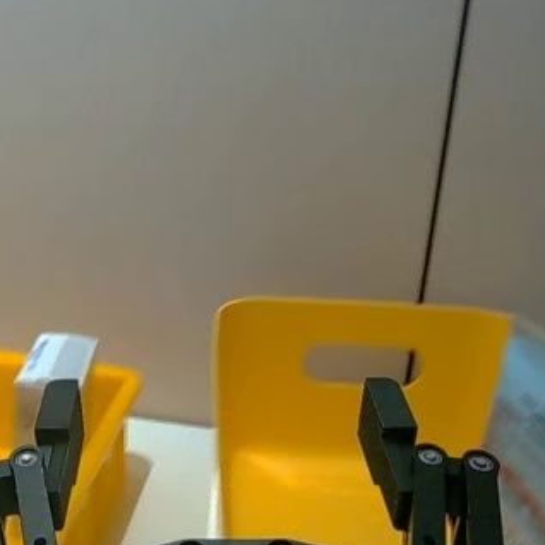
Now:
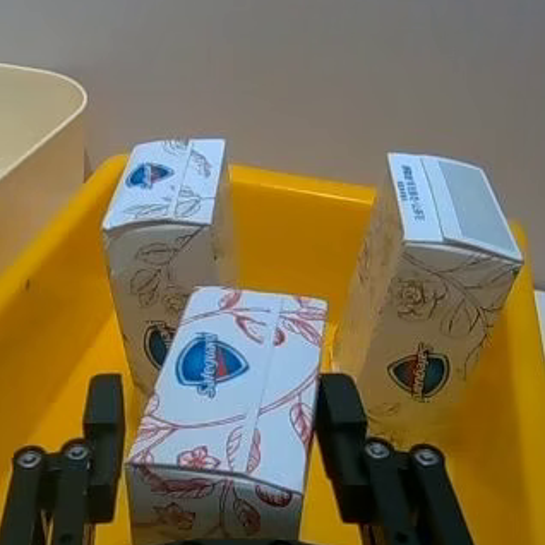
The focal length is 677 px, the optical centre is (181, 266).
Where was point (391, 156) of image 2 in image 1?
[42, 335]
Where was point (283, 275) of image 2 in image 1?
[5, 421]
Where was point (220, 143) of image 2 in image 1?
out of view
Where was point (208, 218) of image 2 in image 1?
out of view
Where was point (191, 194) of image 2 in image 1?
out of view
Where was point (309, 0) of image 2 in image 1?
[26, 239]
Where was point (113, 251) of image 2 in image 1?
out of view
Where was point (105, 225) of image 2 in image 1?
out of view
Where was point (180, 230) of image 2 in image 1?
out of view
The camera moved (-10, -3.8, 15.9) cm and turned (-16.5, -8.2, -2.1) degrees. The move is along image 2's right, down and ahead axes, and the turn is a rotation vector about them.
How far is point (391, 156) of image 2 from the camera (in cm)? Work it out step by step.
In image 1: (42, 335)
Lens distortion: small
Corrected for the turn = (42, 335) rotated by (16.5, 8.2, 2.1) degrees = (141, 135)
Shift in x = 141 - 391 = -250 px
Pixels from centre = 141 - 181 = -40 px
Depth = (focal length * move right - pixels from centre * move ahead) / shift = (677 * (-10) - (-40) * 15.9) / (-250) = (-6770 - (-636)) / (-250) = -6134 / (-250) = 24.5 cm
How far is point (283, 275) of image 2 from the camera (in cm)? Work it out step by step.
In image 1: (5, 421)
Lens distortion: small
Corrected for the turn = (5, 421) rotated by (16.5, 8.2, 2.1) degrees = (107, 217)
Shift in x = 107 - 283 = -176 px
Pixels from centre = 107 - 181 = -74 px
Depth = (focal length * move right - pixels from centre * move ahead) / shift = (677 * (-10) - (-74) * 15.9) / (-176) = (-6770 - (-1176.6)) / (-176) = -5593.4 / (-176) = 31.8 cm
